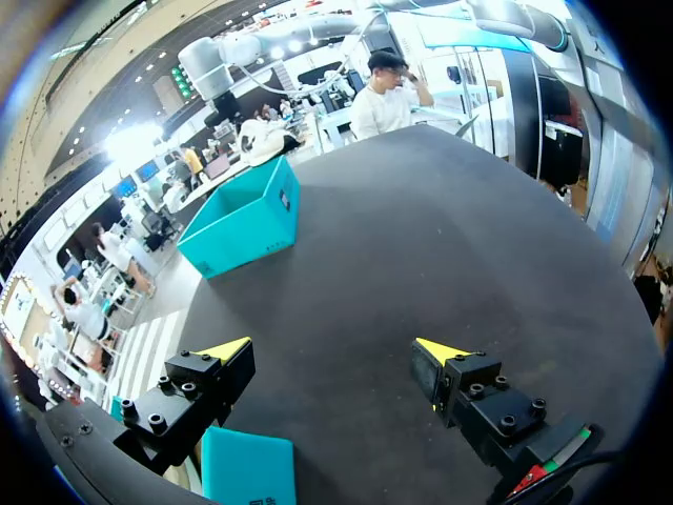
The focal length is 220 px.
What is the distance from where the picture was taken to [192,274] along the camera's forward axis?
242.5cm

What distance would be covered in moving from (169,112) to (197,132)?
1.401 metres

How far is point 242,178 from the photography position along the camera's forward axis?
29.22 inches

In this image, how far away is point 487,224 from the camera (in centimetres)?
34.6

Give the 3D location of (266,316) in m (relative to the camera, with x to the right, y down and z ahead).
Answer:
(-0.126, 0.108, 0.390)

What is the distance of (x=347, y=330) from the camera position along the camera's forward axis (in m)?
0.315

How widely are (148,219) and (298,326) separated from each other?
562.5 cm

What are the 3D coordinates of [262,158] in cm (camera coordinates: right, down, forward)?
(-17.1, -23.7, 47.3)

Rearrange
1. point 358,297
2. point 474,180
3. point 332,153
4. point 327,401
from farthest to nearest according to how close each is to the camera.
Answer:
point 332,153
point 474,180
point 358,297
point 327,401

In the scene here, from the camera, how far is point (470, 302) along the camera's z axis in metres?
0.267

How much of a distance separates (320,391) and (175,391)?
9.80 inches

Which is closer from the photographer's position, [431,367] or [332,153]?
[431,367]

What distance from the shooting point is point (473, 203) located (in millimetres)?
398

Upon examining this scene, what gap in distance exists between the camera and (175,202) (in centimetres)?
388.6

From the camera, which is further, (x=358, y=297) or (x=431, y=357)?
(x=358, y=297)

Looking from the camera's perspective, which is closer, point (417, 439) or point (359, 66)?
point (417, 439)

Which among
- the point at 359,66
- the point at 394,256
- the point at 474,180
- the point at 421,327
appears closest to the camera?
the point at 421,327

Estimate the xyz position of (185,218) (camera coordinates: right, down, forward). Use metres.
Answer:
(-1.480, -0.394, 1.836)

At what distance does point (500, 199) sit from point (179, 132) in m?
7.498

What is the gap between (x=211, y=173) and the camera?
2217 mm

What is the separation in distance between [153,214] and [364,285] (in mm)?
5621

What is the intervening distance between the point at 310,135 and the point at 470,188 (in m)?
3.111

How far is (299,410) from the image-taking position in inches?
9.68
